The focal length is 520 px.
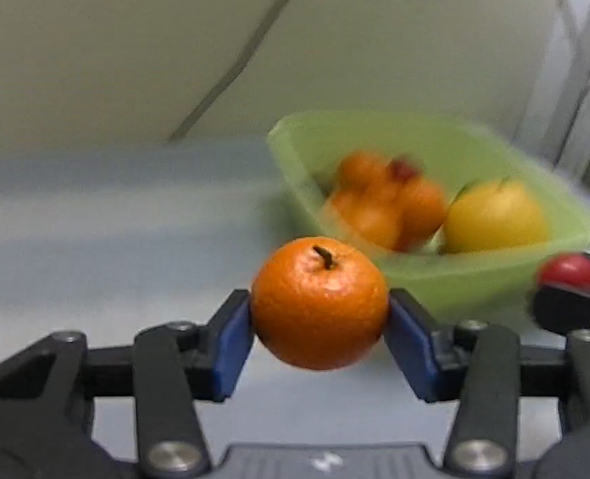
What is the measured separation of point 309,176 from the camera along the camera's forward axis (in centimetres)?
37.4

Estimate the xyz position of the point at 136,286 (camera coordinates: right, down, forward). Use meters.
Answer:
(-0.087, 0.027, 0.274)

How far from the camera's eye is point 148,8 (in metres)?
0.356

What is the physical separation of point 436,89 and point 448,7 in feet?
0.301

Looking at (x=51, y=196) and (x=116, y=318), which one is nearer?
(x=116, y=318)

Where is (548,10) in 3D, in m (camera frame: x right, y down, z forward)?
(0.299, -0.266, 0.515)

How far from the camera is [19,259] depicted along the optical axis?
27.2 centimetres

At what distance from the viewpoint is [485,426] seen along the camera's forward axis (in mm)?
69

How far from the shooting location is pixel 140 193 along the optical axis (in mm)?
354

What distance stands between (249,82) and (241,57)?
0.025 m

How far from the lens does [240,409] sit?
8.61 inches

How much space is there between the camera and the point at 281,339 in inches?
5.48

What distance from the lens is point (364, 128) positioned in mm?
379

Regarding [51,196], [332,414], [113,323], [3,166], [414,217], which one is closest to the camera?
[332,414]

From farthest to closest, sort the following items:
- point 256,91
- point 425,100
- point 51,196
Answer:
point 425,100, point 256,91, point 51,196

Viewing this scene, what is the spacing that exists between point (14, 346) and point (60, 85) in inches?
8.98

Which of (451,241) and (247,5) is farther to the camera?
(247,5)

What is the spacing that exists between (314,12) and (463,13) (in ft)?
0.558

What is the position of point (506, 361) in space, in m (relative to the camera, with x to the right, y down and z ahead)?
(0.039, 0.024, 0.089)

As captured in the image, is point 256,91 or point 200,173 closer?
point 200,173

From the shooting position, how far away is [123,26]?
357 mm

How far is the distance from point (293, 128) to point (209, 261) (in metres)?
0.116

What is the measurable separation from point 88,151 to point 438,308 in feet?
0.976
